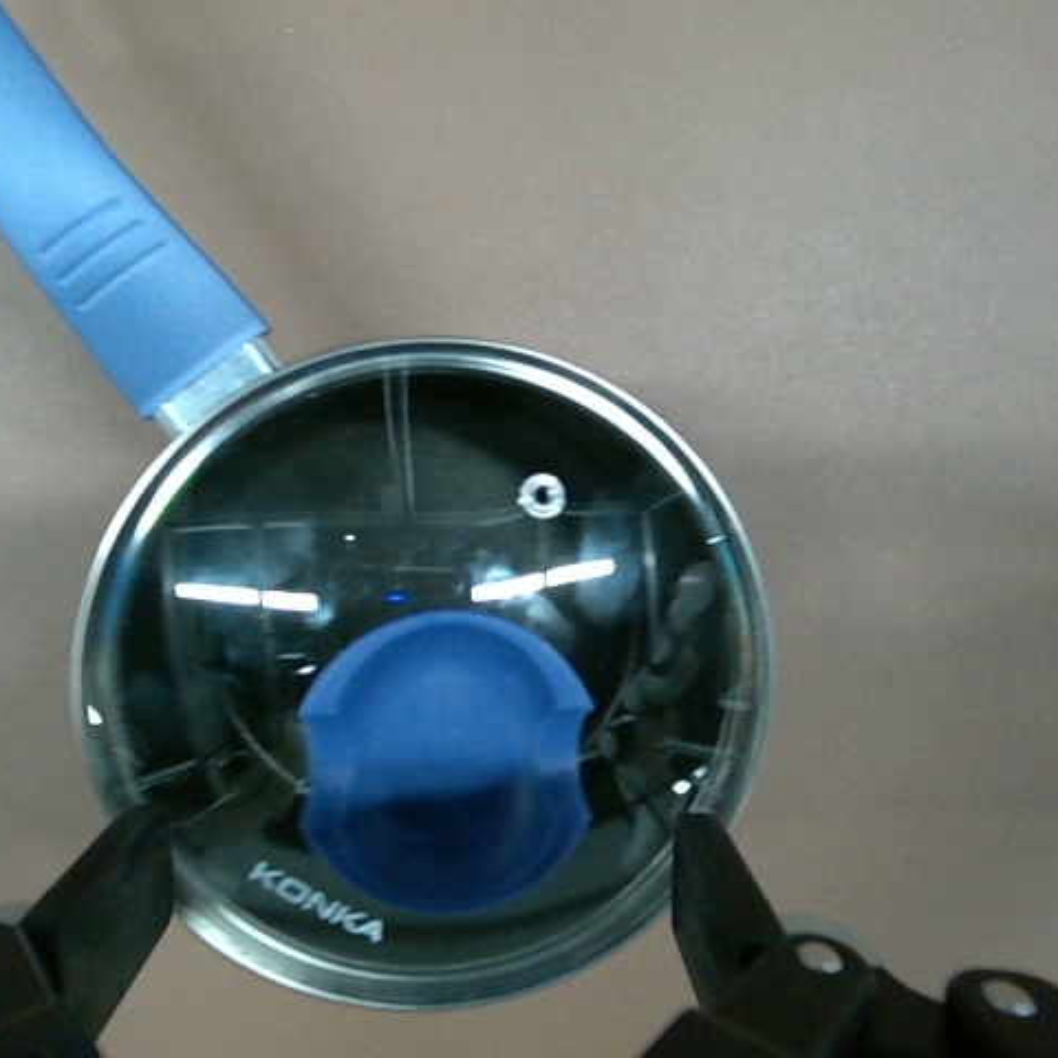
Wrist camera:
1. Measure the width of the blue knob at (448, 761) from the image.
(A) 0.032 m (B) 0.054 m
B
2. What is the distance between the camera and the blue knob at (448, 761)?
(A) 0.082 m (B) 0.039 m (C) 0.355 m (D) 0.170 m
D
